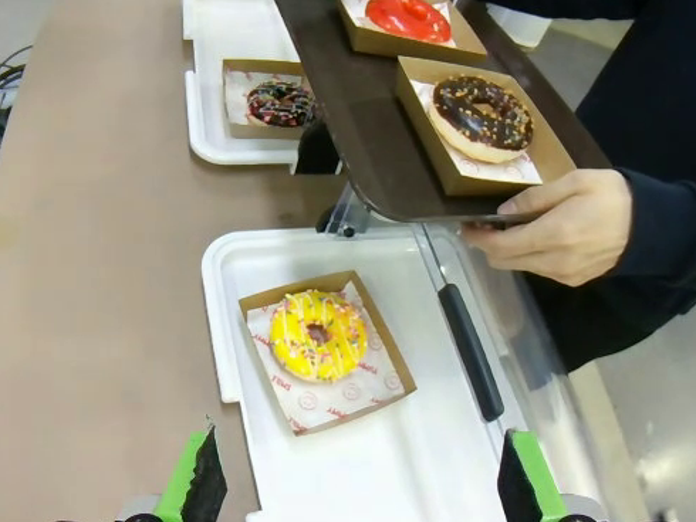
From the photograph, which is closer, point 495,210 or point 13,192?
point 495,210

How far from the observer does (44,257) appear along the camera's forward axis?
0.479 meters

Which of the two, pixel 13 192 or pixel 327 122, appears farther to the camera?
pixel 13 192

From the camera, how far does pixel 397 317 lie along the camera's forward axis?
54.1 centimetres

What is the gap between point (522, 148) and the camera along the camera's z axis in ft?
1.305

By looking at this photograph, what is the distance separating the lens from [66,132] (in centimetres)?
58.1

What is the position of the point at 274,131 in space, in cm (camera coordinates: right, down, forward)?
(-9.1, -16.3, 62.7)

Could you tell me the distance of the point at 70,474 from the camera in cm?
37.1

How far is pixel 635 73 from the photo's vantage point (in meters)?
0.519

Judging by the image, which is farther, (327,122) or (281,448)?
(281,448)

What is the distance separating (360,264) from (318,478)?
237 mm

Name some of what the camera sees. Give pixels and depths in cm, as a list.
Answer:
- yellow sprinkle donut (316, 334): 48.0 cm
- chocolate donut (480, 111): 40.4 cm

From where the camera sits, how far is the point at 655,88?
49.0 centimetres

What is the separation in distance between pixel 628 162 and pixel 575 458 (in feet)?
1.126

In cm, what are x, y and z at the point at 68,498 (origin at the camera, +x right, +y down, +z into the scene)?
(-23.9, 19.7, 35.8)

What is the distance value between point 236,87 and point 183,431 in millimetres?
471

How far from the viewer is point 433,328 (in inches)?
21.52
